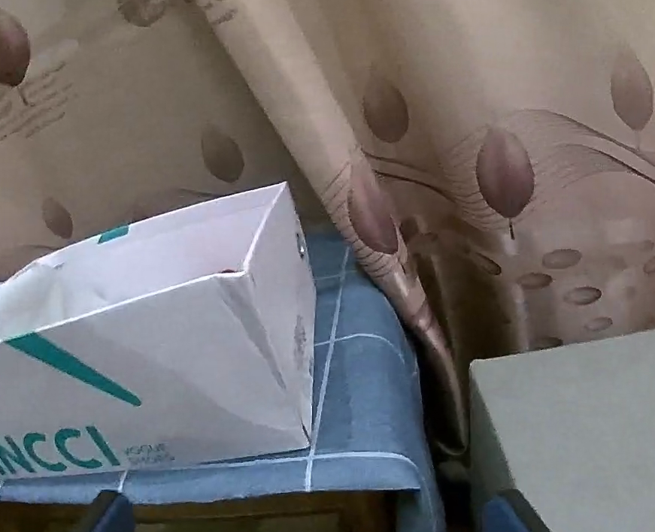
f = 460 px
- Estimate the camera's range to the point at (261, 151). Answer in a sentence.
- The camera sees the point at (261, 151) at a depth of 56 cm.
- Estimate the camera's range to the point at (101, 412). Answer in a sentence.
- The camera sees the point at (101, 412) at a depth of 24 cm.
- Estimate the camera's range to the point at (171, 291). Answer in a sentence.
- The camera sees the point at (171, 291) at a depth of 22 cm.
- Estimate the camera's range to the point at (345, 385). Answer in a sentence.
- The camera sees the point at (345, 385) at a depth of 30 cm.
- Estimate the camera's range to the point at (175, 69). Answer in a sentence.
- The camera sees the point at (175, 69) at a depth of 51 cm.
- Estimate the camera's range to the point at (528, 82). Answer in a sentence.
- The camera sees the point at (528, 82) at a depth of 40 cm.
